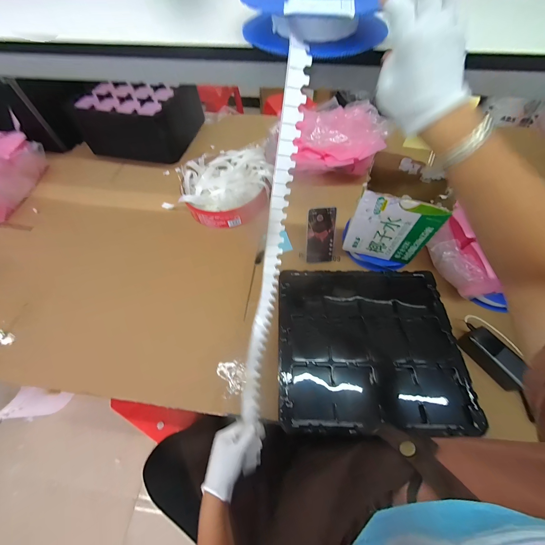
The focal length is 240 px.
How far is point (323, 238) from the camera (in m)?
0.653
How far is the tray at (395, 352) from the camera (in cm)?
53.1
